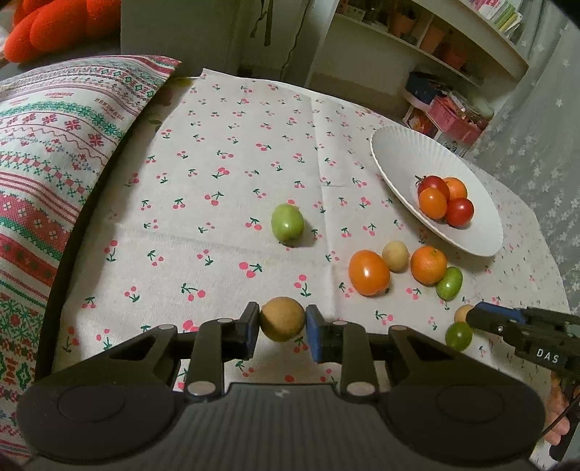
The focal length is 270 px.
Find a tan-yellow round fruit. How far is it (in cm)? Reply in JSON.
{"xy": [282, 317], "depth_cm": 13.6}
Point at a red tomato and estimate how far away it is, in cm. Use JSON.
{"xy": [460, 210], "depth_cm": 25.4}
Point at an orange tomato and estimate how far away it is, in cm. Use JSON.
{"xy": [369, 274], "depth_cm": 19.9}
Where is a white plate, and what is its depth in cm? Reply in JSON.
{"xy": [403, 154], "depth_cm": 31.5}
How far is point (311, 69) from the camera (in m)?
0.770
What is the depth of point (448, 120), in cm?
96.2
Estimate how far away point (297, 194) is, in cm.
25.7
